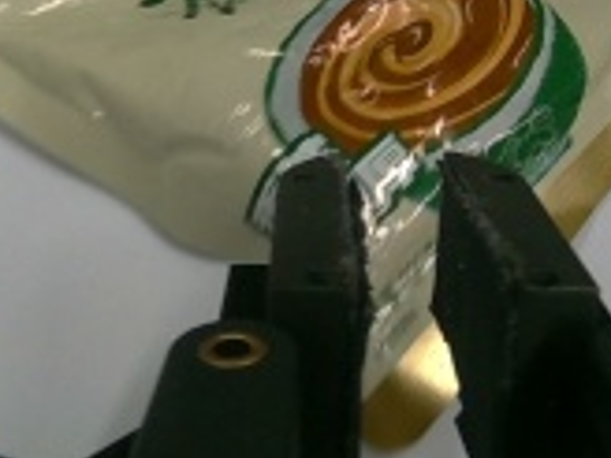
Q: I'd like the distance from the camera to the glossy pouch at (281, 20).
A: 16 centimetres
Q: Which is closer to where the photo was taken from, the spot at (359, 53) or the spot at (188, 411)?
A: the spot at (188, 411)
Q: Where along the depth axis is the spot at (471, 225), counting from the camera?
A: 9 centimetres
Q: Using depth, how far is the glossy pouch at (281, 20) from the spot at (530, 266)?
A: 10 centimetres
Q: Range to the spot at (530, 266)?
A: 8 centimetres
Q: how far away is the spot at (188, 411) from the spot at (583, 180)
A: 12 centimetres
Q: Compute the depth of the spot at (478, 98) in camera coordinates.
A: 15 centimetres
